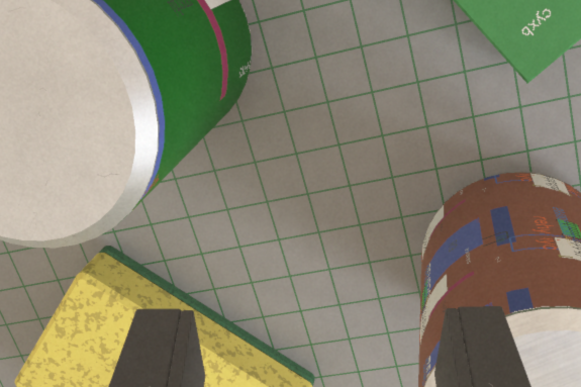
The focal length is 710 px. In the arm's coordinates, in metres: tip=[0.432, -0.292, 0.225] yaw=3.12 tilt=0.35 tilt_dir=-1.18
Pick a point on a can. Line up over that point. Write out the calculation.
Can: pixel (555, 315)
Going straight down, the gripper lands at: (380, 101)
Error right in the image: about 0.053 m
Error up in the image: about -0.027 m
Image right, in the arm's axes = (cos(yaw), sin(yaw)) = (cos(3.12), sin(3.12)) = (-1.000, 0.022)
Image up, in the arm's axes = (-sin(yaw), cos(yaw)) = (-0.022, -1.000)
Move = error right * image right + error up * image up = 0.053 * (-1.000, 0.022) + (-0.027) * (-0.022, -1.000) = (-0.052, 0.028) m
New position = tip + move = (0.432, -0.292) + (-0.052, 0.028) = (0.380, -0.264) m
Distance to move = sqrt((-0.052)^2 + 0.028^2) = 0.059 m
Already lined up (within 0.02 m)? 0.059 >= 0.02, so no
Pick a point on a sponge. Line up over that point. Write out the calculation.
Sponge: pixel (234, 359)
Going straight down, the gripper lands at: (380, 101)
Error right in the image: about -0.057 m
Error up in the image: about -0.108 m
Image right, in the arm's axes = (cos(yaw), sin(yaw)) = (cos(3.12), sin(3.12)) = (-1.000, 0.022)
Image up, in the arm's axes = (-sin(yaw), cos(yaw)) = (-0.022, -1.000)
Move = error right * image right + error up * image up = -0.057 * (-1.000, 0.022) + (-0.108) * (-0.022, -1.000) = (0.059, 0.107) m
New position = tip + move = (0.432, -0.292) + (0.059, 0.107) = (0.491, -0.185) m
Distance to move = sqrt(0.059^2 + 0.107^2) = 0.122 m
Already lined up (within 0.02 m)? 0.122 >= 0.02, so no
